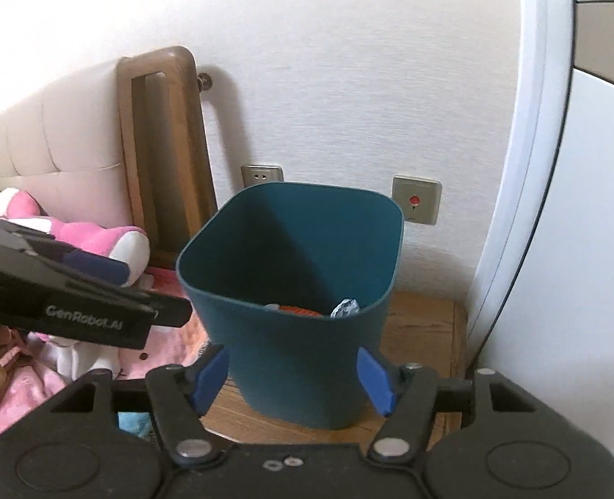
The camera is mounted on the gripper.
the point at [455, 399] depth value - 8.1 centimetres
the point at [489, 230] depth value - 54.2 centimetres
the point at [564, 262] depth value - 32.1 centimetres
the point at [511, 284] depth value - 51.7 centimetres
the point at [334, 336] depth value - 28.8 centimetres
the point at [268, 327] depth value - 29.4 centimetres
